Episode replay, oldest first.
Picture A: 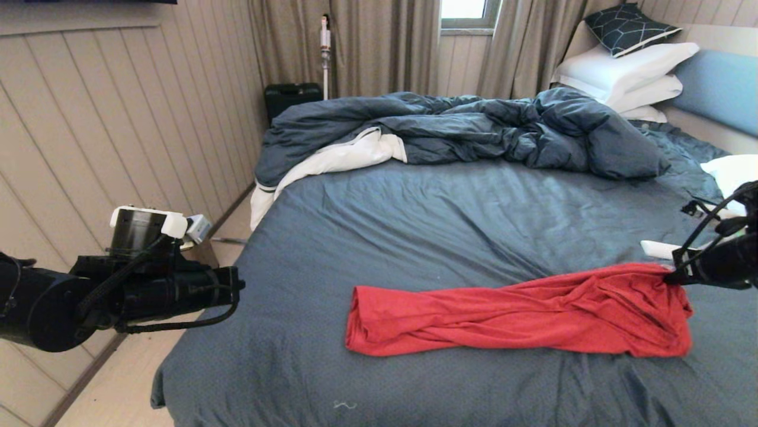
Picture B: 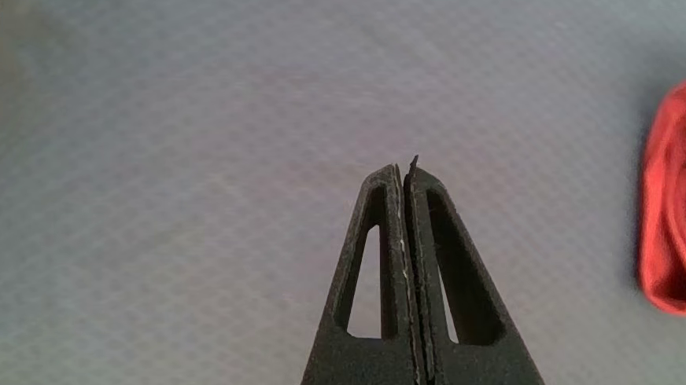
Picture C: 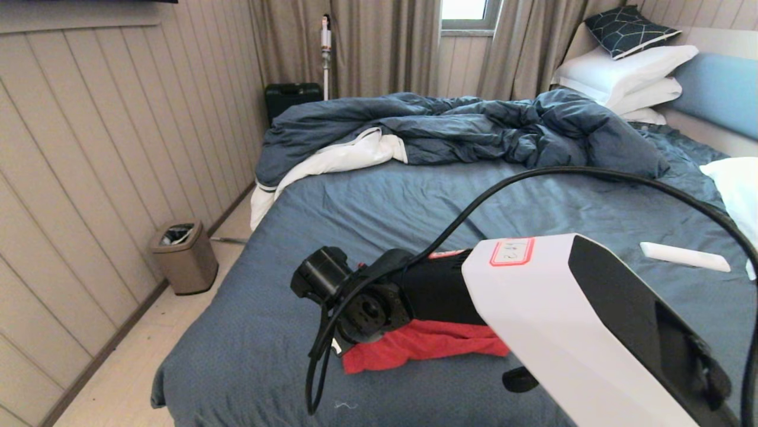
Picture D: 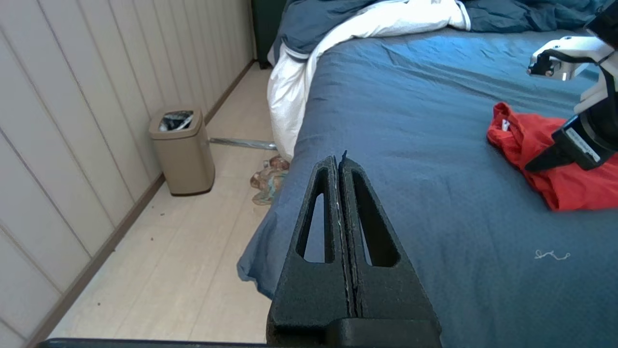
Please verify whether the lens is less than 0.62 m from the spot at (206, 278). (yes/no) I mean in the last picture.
no

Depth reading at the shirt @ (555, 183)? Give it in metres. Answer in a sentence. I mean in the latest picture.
The camera sees the shirt @ (555, 183) at a depth of 0.372 m.

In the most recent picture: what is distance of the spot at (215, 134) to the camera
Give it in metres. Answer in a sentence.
In camera coordinates, the spot at (215, 134) has a depth of 1.505 m.

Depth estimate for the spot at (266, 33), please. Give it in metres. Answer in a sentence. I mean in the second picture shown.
The distance between the lens and the spot at (266, 33) is 0.230 m.

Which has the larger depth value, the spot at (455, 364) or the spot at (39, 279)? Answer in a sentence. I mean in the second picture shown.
Measured from the camera, the farther of the spot at (455, 364) and the spot at (39, 279) is the spot at (39, 279).

